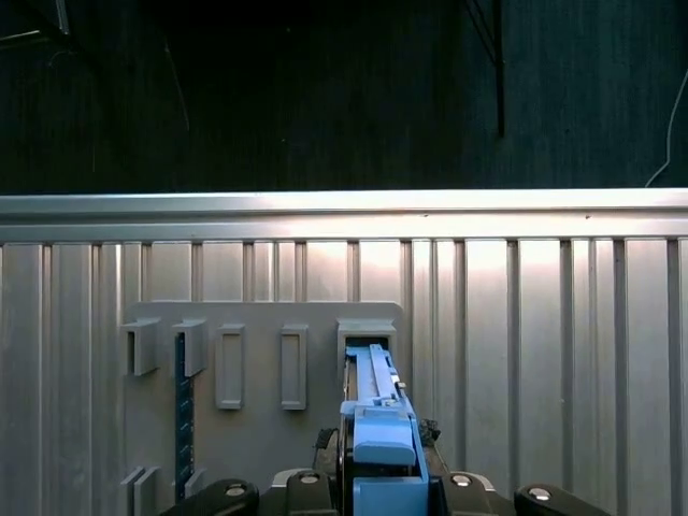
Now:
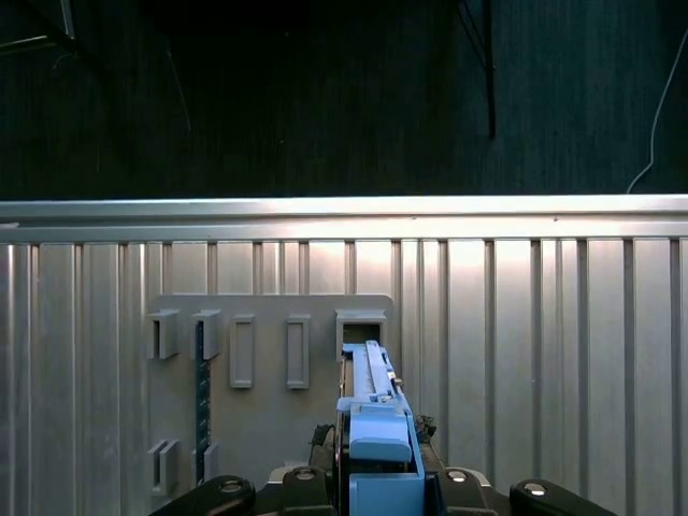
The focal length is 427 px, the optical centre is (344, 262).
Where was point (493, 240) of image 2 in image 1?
[517, 240]
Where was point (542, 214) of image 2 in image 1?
[572, 210]
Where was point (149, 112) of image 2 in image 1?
[147, 110]
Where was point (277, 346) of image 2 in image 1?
[270, 361]
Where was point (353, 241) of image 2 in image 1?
[356, 241]
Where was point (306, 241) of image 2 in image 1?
[304, 241]
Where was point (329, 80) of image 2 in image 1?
[332, 77]
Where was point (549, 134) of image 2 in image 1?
[561, 133]
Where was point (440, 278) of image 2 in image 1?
[456, 284]
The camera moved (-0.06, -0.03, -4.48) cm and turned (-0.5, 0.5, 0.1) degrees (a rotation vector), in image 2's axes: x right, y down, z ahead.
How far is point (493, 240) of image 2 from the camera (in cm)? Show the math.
In image 1: (517, 240)
Lens distortion: small
With the camera's turn undone = (517, 240) rotated by (0.5, -0.5, -0.1) degrees = (513, 236)
Parallax in x = 513 - 493 = 20 px
Pixels from centre = 513 - 344 = 169 px
Depth = (focal length * move right - pixels from centre * move ahead) / parallax = (427 * (-0.06) - 169 * (-4.48)) / 20 = (-25.62 - (-757.12)) / 20 = 731.5 / 20 = 36.6 cm
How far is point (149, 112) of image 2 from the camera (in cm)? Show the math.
In image 1: (147, 110)
Lens distortion: small
With the camera's turn undone = (147, 110) rotated by (0.5, -0.5, -0.1) degrees = (142, 106)
Parallax in x = 142 - 149 = -7 px, too small to triangulate
Depth by eye ~ 121.3 cm
